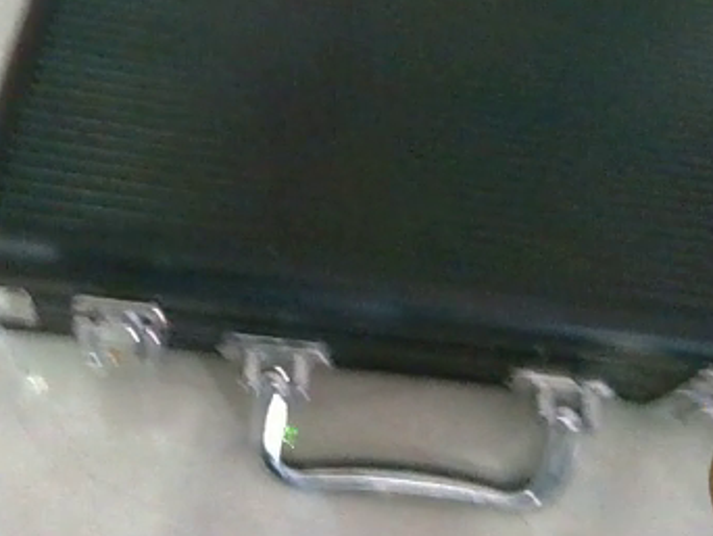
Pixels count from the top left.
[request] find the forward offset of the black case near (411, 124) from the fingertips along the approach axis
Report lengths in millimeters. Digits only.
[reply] 178
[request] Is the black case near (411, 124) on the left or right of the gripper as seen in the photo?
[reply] right
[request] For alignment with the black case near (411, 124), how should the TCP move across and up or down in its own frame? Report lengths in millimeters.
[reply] 38 right and 39 down
